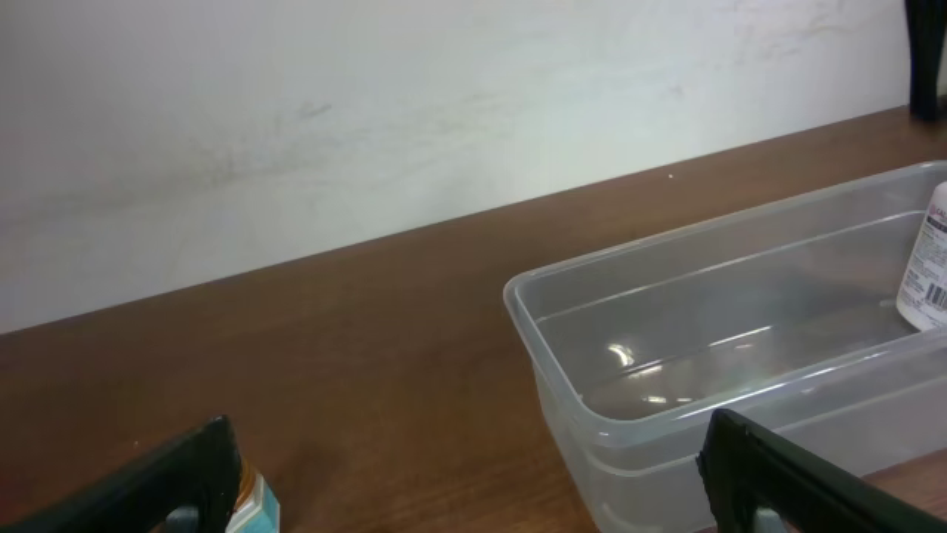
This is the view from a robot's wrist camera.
**The white bottle at x=922, y=295 left of the gripper? Return JSON.**
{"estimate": false}

**If the end effector travels 12 inches straight along where it's pointed, does it stop short of the white bottle at x=922, y=295? Return JSON.**
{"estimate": false}

